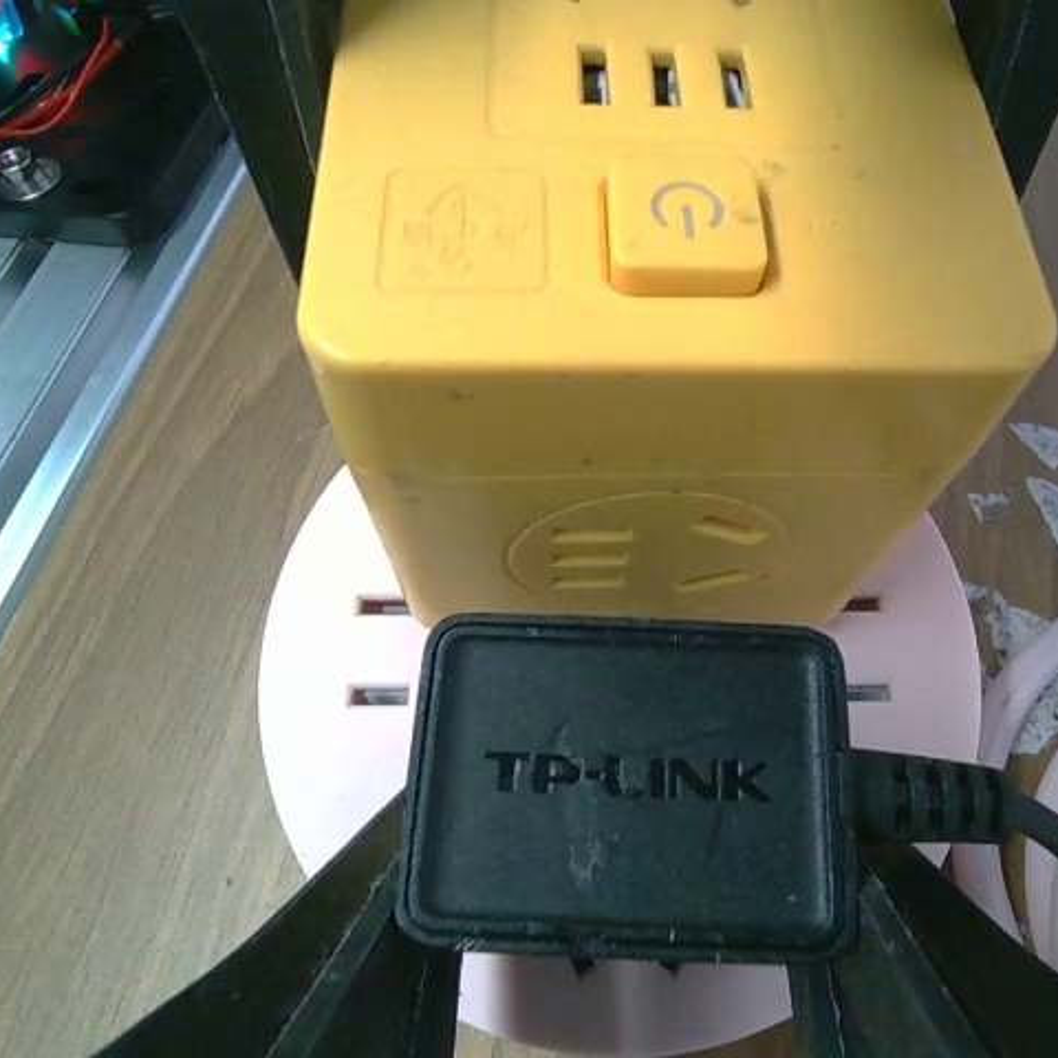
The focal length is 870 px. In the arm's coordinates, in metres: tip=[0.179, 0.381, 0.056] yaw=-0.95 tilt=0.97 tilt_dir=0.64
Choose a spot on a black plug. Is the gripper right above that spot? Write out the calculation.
Black plug: at (627, 781)
Where the gripper would land: (622, 828)
Error right in the image ≈ 0.001 m
Error up in the image ≈ -0.002 m
Image right, in the arm's axes = (cos(yaw), sin(yaw)) = (cos(-0.95), sin(-0.95)) = (0.582, -0.813)
Image up, in the arm's axes = (-sin(yaw), cos(yaw)) = (0.813, 0.582)
Move = error right × image right + error up × image up = 0.001 × (0.582, -0.813) + (-0.002) × (0.813, 0.582) = (-0.001, -0.002) m
Target = tip + move = (0.179, 0.381) + (-0.001, -0.002) = (0.178, 0.379) m
Length of the move = √((-0.001)² + (-0.002)²) = 0.002 m
Lined up (within 0.02 m)? 0.002 < 0.02, so yes
